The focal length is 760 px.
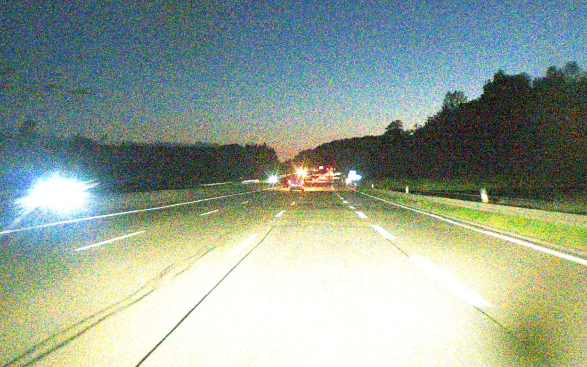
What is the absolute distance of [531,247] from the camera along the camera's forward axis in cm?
1882

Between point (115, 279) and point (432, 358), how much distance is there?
6.99 metres

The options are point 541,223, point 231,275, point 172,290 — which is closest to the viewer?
point 172,290

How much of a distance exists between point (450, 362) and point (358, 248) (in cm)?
1171

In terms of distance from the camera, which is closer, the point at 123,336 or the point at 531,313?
the point at 123,336

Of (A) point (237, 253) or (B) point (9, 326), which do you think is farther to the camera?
(A) point (237, 253)

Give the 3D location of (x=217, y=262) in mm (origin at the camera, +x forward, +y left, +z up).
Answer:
(15050, 1481, -1478)

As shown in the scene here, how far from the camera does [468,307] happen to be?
9.58 meters

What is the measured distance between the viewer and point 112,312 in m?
9.28

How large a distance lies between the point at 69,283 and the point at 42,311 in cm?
264

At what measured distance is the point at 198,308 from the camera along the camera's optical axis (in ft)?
31.1

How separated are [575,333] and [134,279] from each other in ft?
23.5

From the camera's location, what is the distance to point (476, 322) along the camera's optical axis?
8638mm

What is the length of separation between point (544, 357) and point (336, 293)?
4.36m

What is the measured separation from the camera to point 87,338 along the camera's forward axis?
25.5 ft

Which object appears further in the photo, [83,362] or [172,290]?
[172,290]

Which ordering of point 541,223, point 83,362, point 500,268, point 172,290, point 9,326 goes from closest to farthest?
point 83,362
point 9,326
point 172,290
point 500,268
point 541,223

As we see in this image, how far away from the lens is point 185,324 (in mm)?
8410

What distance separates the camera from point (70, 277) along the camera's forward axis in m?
12.7

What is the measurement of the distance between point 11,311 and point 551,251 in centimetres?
1280

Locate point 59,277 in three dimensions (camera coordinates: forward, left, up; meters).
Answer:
(12.66, 3.81, -1.47)

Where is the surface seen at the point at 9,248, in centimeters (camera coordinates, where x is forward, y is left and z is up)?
(1772, 646, -143)

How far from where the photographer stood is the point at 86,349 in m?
7.30
